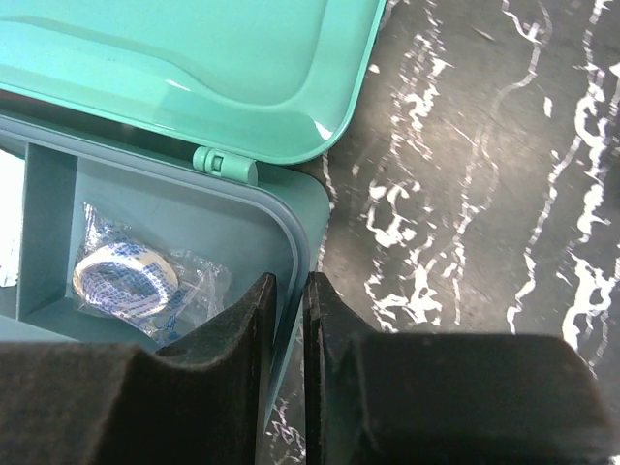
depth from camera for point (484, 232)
About 9.4 inches.
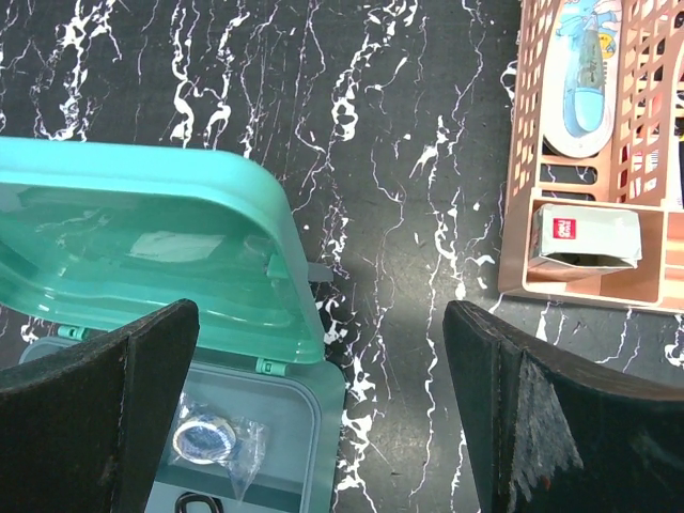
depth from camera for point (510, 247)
About 13.1 inches.
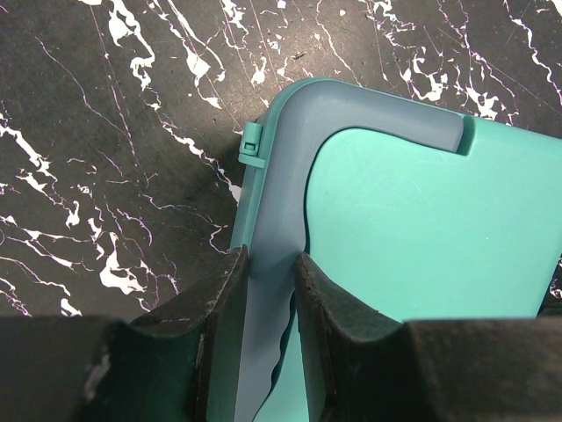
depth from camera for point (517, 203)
About 6.2 inches.
